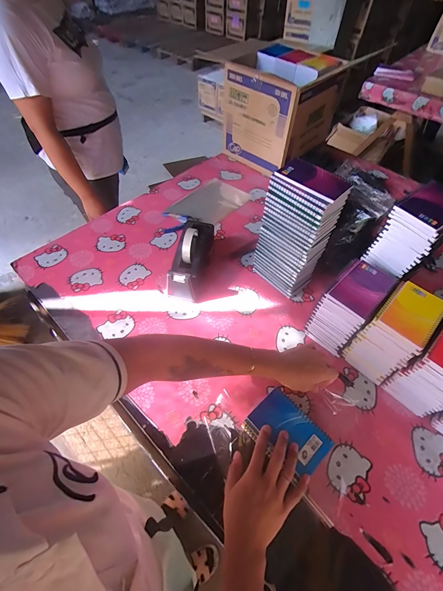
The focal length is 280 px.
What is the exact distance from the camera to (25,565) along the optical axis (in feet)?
0.51

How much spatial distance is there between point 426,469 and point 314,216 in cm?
50.5

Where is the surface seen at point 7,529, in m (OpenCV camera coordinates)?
(-0.125, 0.137, 0.162)

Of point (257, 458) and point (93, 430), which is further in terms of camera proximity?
point (93, 430)

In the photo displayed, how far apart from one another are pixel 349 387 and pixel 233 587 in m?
0.39

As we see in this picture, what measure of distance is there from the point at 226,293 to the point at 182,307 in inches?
4.76

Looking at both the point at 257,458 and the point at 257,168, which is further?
the point at 257,168

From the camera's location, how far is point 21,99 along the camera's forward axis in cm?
84.1

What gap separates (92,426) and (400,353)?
137.9 centimetres

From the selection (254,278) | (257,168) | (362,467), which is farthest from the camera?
(257,168)

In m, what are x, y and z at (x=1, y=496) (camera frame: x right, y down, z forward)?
(-0.138, 0.126, 0.173)

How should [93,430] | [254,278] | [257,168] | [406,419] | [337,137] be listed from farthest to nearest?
[337,137]
[93,430]
[257,168]
[254,278]
[406,419]

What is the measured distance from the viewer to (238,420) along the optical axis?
54.1cm

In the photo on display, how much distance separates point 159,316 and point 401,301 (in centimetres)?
51.8

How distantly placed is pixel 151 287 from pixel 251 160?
71.9 cm

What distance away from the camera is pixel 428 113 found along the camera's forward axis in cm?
172.7

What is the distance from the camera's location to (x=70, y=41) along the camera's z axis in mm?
882

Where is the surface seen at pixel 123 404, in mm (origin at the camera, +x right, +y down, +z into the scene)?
(-197, 218, 554)

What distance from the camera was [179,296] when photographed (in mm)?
697

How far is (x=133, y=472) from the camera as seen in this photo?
1.27 meters

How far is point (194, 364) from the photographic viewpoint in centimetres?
41.4

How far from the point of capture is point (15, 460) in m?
0.20

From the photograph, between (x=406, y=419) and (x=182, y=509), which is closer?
(x=406, y=419)
